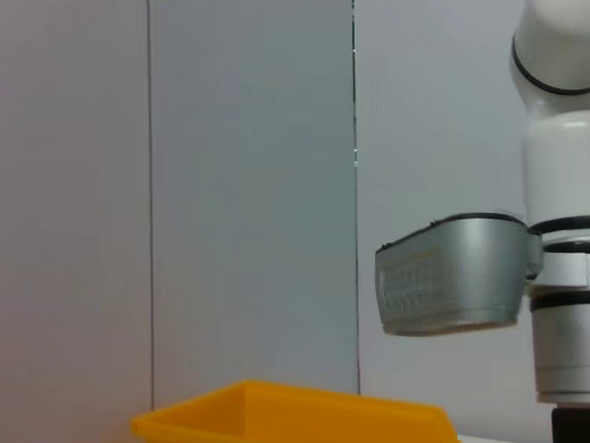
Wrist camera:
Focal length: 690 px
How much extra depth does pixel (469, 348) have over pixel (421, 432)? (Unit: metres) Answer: Approximately 0.347 m.
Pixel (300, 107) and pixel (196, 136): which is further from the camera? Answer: Pixel (300, 107).
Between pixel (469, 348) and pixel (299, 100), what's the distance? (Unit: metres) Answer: I get 0.376 m.
